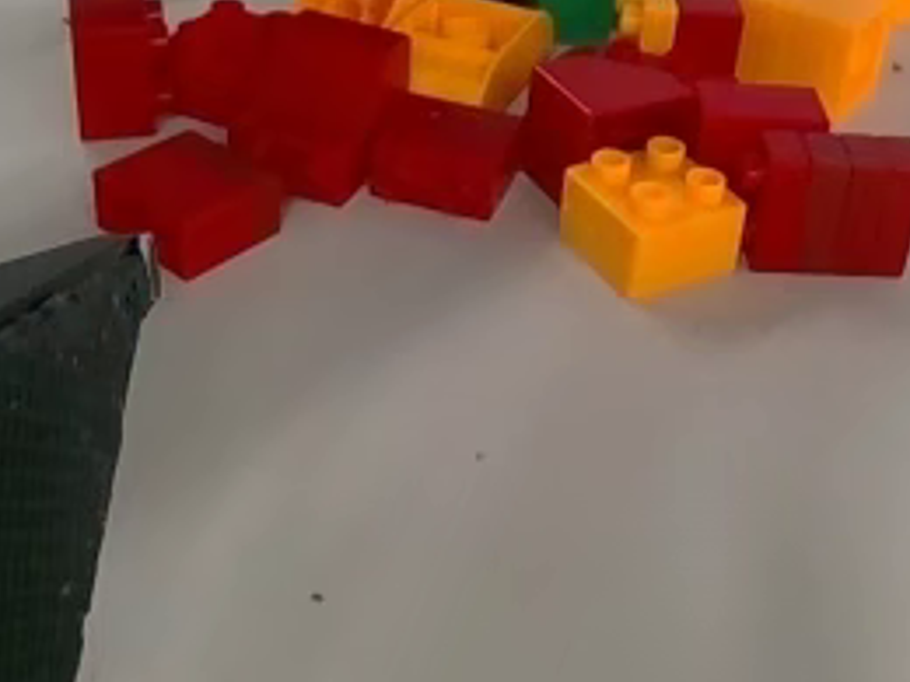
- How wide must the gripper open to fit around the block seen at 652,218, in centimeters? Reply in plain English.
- The block seen at 652,218 measures 4.2 centimetres across.
